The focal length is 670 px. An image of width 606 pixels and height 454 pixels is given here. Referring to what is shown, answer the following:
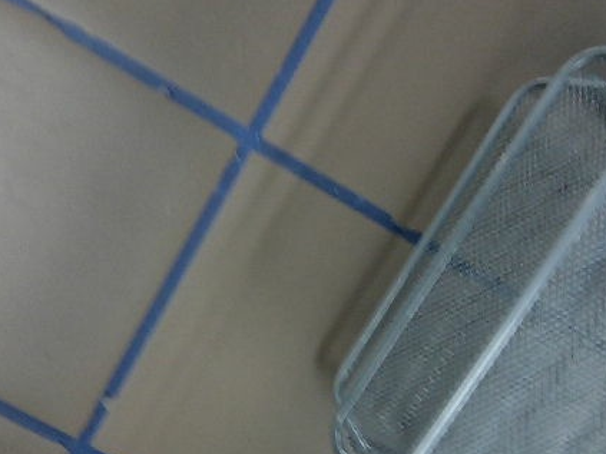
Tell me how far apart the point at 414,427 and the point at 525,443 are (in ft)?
0.248

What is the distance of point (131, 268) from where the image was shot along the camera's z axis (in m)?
0.444

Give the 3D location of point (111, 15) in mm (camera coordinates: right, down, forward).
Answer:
(-118, -131, 428)

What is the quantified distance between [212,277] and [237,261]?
0.019 metres

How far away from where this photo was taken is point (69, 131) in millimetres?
436

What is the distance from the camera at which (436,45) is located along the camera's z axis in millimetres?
427

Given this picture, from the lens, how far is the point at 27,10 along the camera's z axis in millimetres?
429

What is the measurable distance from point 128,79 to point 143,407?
21.6 centimetres

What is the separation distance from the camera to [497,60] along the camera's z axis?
1.403ft

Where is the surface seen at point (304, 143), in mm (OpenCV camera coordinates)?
(1, -53, 434)

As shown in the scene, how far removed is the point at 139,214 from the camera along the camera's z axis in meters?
0.440

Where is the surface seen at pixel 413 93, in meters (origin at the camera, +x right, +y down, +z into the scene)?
(0.071, -0.086, 0.430)

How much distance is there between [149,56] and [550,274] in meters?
0.281

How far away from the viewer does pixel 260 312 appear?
446 millimetres

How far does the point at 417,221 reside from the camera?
1.439 feet

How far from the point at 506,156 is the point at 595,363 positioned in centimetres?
15.1

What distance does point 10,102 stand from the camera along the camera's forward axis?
0.434 meters

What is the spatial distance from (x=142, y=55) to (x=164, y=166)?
0.070 metres
